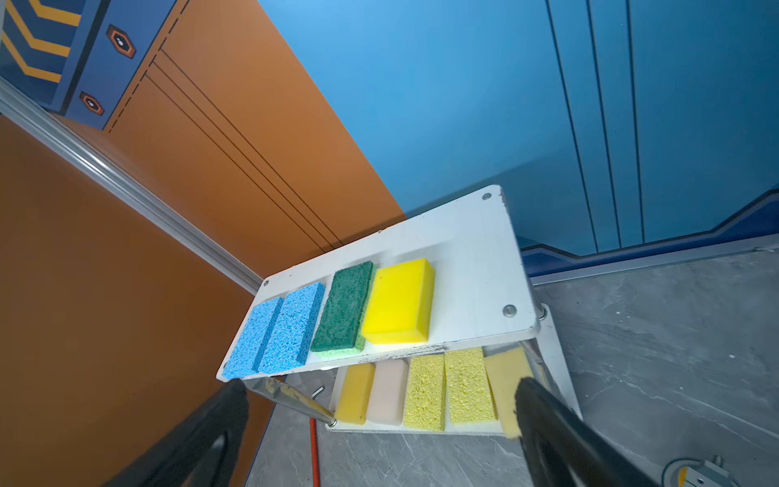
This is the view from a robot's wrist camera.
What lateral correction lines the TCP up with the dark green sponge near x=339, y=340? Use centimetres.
left by 4.5 centimetres

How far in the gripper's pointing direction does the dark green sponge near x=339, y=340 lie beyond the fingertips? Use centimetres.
~17.3 centimetres

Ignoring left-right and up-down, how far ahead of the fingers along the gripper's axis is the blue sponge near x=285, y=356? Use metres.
~0.200 metres

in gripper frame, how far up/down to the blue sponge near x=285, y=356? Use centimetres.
down by 21.2 centimetres

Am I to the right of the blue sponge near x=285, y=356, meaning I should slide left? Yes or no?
yes

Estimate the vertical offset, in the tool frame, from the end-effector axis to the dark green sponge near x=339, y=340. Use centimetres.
down by 15.9 centimetres

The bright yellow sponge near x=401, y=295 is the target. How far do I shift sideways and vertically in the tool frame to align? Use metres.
right by 0.026 metres and down by 0.102 metres

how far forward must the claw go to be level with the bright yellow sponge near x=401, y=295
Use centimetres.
~17.9 centimetres

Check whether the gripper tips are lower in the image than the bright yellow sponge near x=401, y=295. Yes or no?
yes

